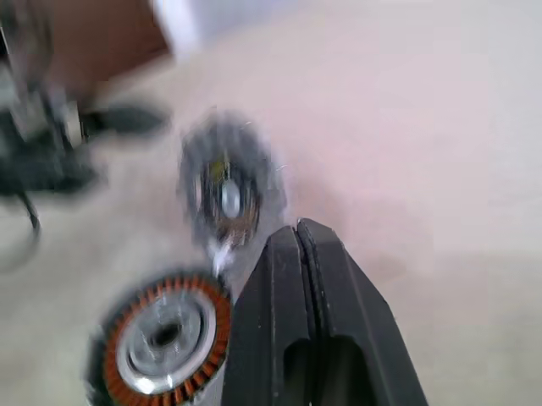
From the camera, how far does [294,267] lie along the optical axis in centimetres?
7.2

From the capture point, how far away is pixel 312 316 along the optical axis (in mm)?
64

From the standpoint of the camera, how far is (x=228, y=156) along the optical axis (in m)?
0.177

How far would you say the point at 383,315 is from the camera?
0.063 metres

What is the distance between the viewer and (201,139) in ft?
0.648

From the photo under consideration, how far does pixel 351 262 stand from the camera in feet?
0.240

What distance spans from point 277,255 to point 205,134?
5.28 inches

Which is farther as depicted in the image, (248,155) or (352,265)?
(248,155)

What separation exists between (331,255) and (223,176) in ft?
0.413

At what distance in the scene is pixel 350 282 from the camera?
0.068 metres

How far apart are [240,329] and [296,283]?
14 mm

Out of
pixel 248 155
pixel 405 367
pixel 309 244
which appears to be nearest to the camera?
pixel 405 367

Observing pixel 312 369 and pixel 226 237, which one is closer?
pixel 312 369

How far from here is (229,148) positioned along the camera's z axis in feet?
0.553

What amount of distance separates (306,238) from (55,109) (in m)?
0.201

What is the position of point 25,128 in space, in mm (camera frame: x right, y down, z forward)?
(-143, -45, 197)

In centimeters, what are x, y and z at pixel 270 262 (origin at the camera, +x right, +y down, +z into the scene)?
(0.1, 1.3, 7.4)
